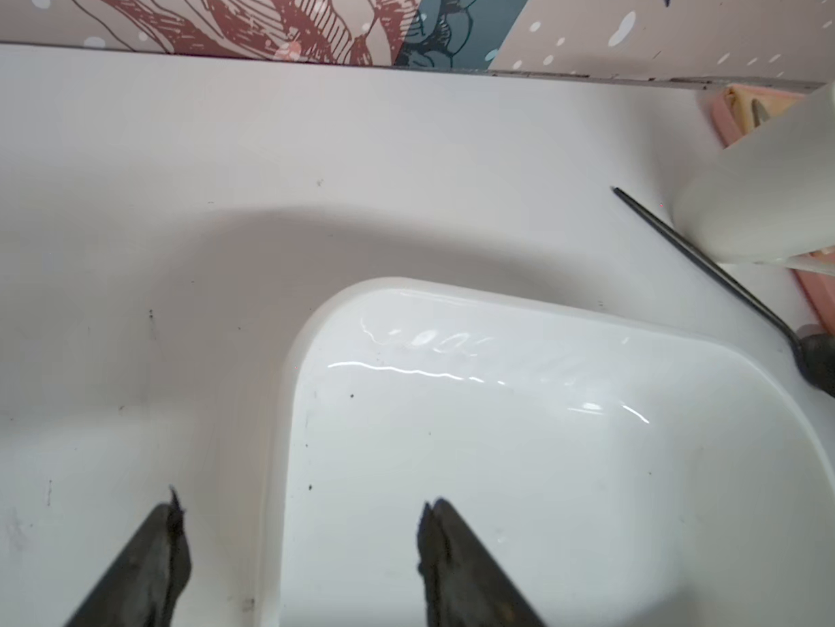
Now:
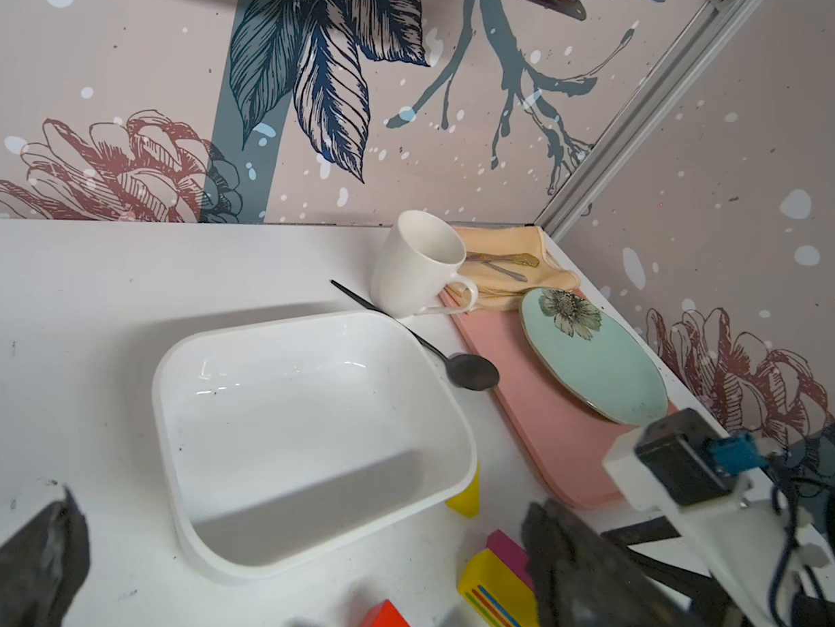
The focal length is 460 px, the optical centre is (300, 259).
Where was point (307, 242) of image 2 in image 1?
[568, 113]
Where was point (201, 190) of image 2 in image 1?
[414, 7]
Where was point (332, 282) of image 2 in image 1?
[616, 192]
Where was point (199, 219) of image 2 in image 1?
[397, 60]
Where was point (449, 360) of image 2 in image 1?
[799, 341]
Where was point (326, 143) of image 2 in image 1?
out of view
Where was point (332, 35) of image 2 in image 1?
out of view
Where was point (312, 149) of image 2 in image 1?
out of view
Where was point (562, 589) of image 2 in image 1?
on the gripper
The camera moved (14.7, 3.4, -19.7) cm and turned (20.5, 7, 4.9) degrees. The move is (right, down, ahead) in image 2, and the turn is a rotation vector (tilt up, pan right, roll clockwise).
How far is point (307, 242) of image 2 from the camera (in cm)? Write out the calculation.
Same point in image 1: (568, 113)
Lens distortion: small, but non-square pixels can throw off triangulation
Estimated depth ≈ 58.8 cm
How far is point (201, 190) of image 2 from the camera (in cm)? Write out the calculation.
Same point in image 1: (414, 7)
Lens distortion: small, but non-square pixels can throw off triangulation
Estimated depth ≈ 55.3 cm
